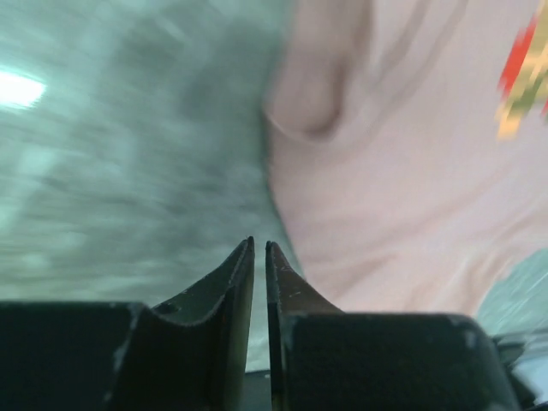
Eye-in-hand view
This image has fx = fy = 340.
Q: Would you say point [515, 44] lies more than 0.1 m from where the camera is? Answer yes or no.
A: Yes.
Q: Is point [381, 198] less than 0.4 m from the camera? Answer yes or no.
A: Yes.
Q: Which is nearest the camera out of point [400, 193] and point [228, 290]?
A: Point [228, 290].
